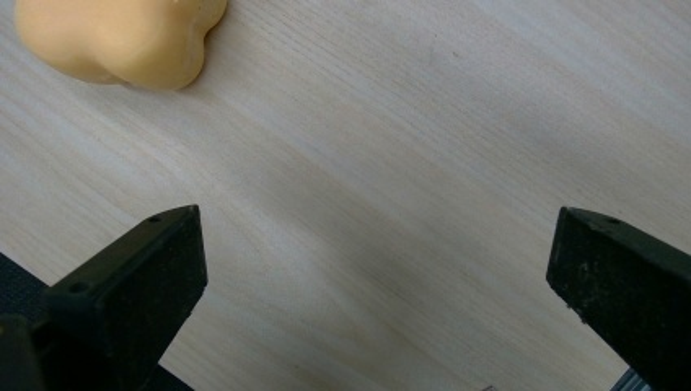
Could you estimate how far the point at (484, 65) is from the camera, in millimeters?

roughly 127 millimeters

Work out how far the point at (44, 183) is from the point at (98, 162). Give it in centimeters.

roughly 2.7 centimeters

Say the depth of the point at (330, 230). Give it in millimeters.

roughly 137 millimeters

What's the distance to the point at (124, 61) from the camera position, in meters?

roughly 0.104 meters

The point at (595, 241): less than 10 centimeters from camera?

yes

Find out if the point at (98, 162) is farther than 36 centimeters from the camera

no

